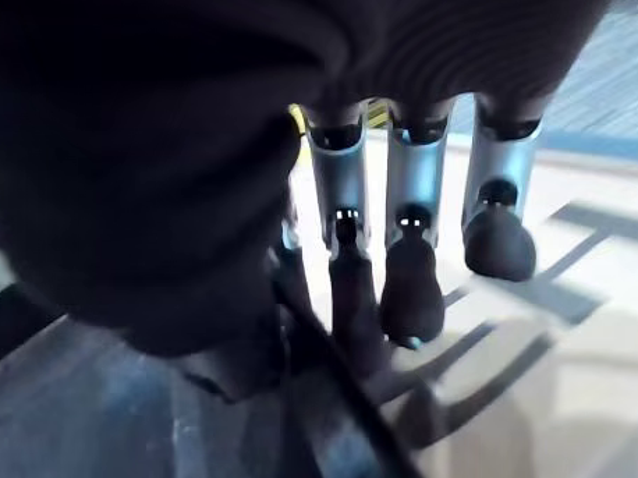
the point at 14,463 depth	15.6 centimetres
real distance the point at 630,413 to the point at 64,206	10.7 centimetres
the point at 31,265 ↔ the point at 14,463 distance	12.1 centimetres
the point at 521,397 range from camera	8.7 centimetres
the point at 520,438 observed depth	8.1 centimetres
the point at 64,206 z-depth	7.5 centimetres
